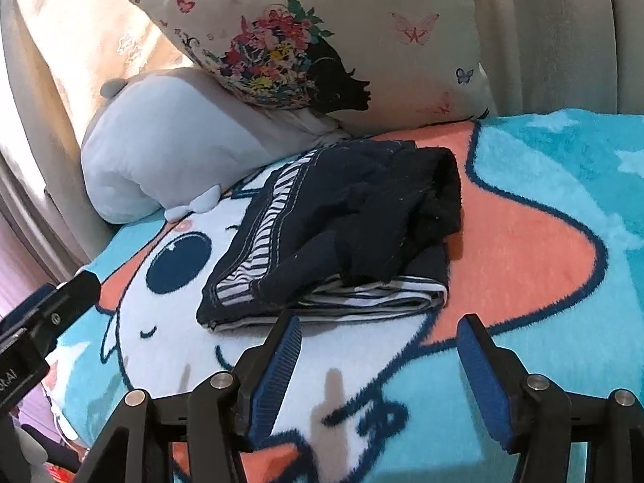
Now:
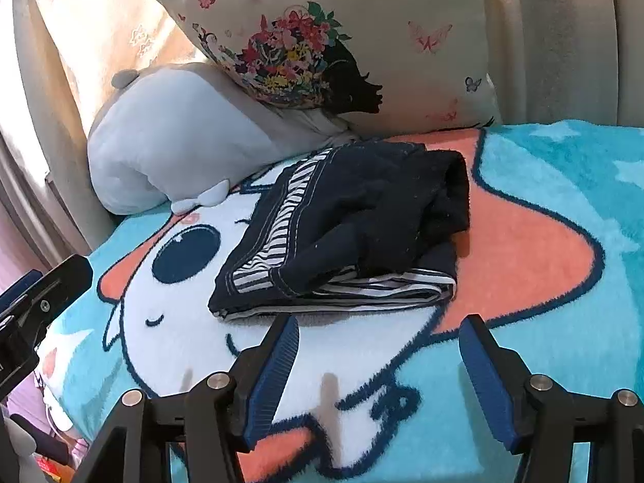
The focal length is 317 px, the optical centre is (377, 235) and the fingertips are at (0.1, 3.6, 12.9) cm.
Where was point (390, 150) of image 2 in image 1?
[376, 150]
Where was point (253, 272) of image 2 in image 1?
[236, 284]
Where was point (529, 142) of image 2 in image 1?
[526, 133]
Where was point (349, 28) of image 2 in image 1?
[331, 23]
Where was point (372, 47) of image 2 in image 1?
[357, 42]
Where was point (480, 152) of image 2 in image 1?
[474, 146]
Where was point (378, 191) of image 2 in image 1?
[362, 194]
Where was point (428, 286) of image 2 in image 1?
[417, 294]
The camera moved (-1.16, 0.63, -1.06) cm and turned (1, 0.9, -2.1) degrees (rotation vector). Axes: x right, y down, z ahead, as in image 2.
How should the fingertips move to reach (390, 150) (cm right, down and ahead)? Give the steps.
Same point in image 1: (376, 150)
Lens distortion: small
With the camera's turn undone = (376, 150) rotated by (-1, -0.9, 2.1) degrees = (374, 156)
Disparity in x = 374 - 390 = -16 px
Pixels from centre = 374 - 377 = -3 px
Depth = (focal length * move right - pixels from centre * move ahead) / disparity = (317 * (-1.16) - (-3) * (-1.06)) / (-16) = (-367.72 - 3.18) / (-16) = -370.9 / (-16) = 23.2 cm
Right of the camera = (x - centre x) * depth / focal length = (390 - 377) * 23.2 / 317 = 1.0 cm
Down from the camera = (y - centre y) * depth / focal length = (150 - 235) * 23.2 / 317 = -6.2 cm
From the fingertips = (right, down, depth) - fingertips = (1.0, -6.2, 23.2) - (0.1, 3.6, 12.9) = (0.9, -9.8, 10.3) cm
Between the fingers? no
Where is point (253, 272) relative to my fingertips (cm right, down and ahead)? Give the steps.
Same point in image 1: (236, 284)
Lens distortion: too large to triangulate
Depth: about 16.9 cm
Right of the camera: about -7.0 cm
Down from the camera: about 2.1 cm
From the fingertips = (right, down, depth) - fingertips = (-7.0, 2.1, 16.9) - (0.1, 3.6, 12.9) = (-7.1, -1.5, 4.0) cm
Between the fingers? no
